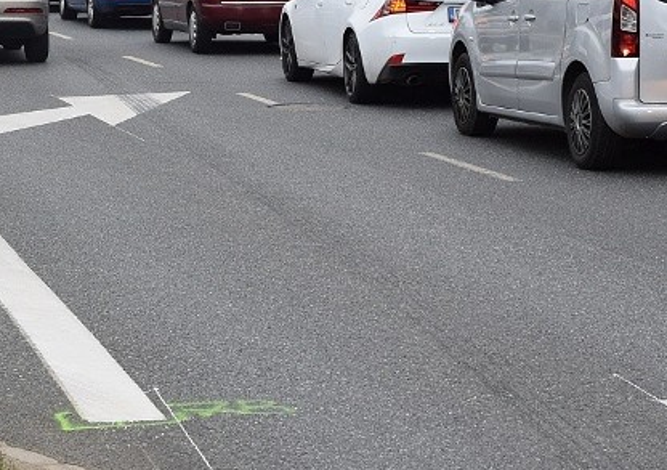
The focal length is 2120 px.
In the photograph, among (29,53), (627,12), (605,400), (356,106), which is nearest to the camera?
(605,400)

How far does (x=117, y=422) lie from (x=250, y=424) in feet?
1.42

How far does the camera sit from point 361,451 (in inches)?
253

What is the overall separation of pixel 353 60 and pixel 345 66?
0.30 meters

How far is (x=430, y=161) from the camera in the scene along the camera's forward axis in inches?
574

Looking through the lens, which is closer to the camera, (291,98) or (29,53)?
(291,98)

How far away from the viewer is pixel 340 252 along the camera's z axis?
1040cm

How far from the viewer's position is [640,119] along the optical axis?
13.3 metres

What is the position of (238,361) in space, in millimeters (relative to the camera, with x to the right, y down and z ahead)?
(-348, 463, 7820)

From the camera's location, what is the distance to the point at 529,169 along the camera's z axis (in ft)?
46.4

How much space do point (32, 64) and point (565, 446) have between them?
18535 mm

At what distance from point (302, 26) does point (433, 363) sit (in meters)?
13.8

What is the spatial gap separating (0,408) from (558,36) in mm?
7920

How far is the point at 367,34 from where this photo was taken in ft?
62.1

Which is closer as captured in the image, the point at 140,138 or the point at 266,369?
the point at 266,369

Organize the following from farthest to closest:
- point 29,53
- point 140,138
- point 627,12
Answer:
point 29,53 → point 140,138 → point 627,12

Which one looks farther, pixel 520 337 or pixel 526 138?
pixel 526 138

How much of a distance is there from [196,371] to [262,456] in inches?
51.6

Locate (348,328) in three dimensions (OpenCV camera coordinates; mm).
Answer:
(61, 367, 8414)

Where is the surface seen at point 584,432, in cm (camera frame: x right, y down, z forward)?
(78, 61, 658)

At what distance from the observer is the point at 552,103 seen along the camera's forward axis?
14498 millimetres

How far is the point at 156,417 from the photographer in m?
6.93

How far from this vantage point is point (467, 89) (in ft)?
53.5
